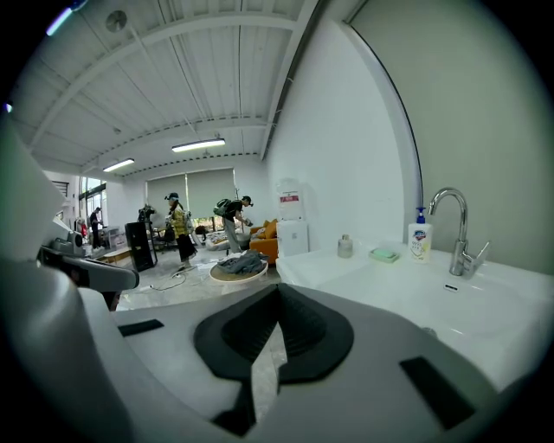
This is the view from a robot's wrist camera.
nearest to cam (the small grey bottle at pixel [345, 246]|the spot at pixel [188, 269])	the small grey bottle at pixel [345, 246]
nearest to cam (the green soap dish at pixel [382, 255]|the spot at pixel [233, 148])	the green soap dish at pixel [382, 255]
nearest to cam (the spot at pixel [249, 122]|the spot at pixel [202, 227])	the spot at pixel [249, 122]
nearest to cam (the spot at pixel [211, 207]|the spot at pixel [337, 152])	the spot at pixel [337, 152]
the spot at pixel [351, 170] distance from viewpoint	0.72 metres
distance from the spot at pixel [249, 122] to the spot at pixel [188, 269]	3.18 metres
